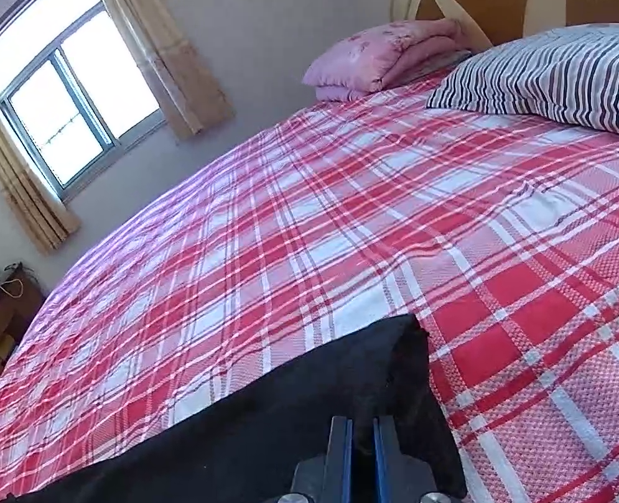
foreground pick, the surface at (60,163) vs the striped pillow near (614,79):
striped pillow near (614,79)
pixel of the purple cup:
Not visible.
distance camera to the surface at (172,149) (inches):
89.9
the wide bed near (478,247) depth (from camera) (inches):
9.7
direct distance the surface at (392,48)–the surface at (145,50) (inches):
62.5
